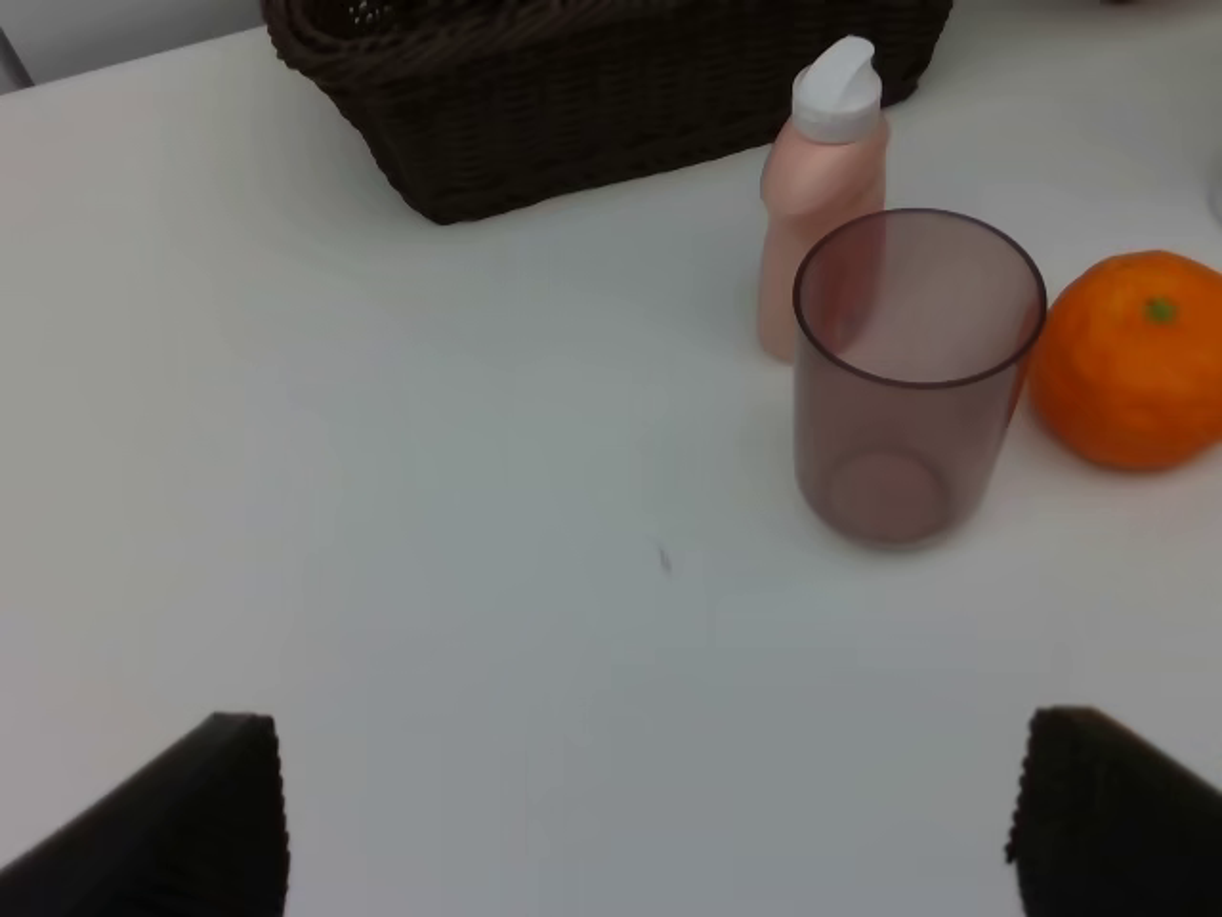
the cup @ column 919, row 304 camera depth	37.8 cm
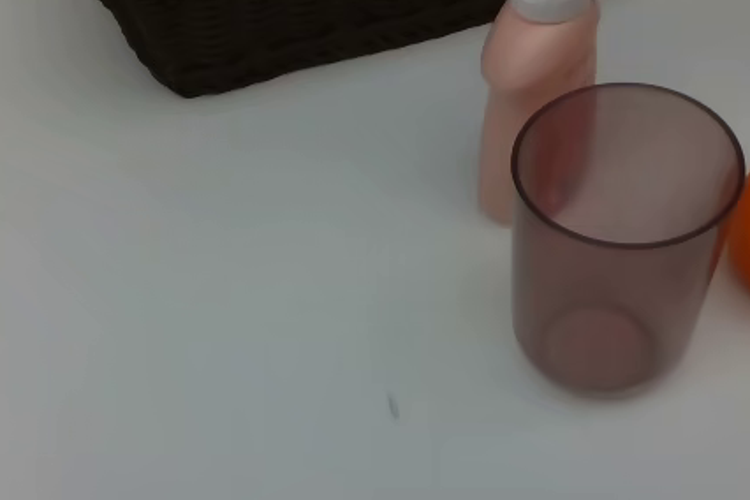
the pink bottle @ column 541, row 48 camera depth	38.4 cm
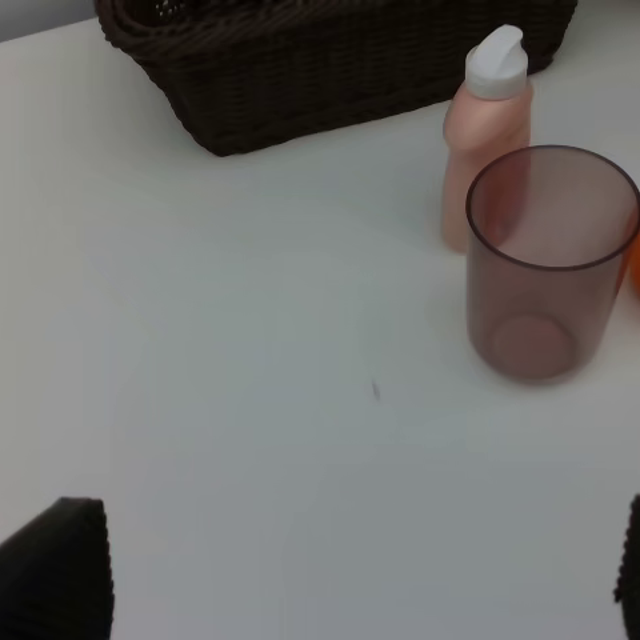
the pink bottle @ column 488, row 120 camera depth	38.5 cm
